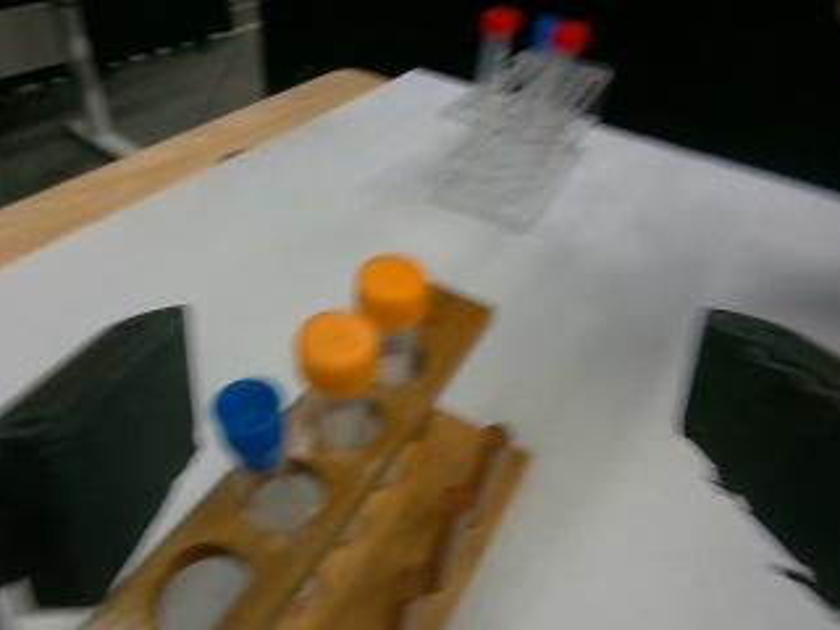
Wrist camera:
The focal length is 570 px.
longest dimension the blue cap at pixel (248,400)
about 0.021m

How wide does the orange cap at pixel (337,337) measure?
about 0.019m

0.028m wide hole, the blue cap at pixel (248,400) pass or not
yes

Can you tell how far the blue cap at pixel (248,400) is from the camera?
about 0.131m

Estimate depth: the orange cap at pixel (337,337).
about 0.143m

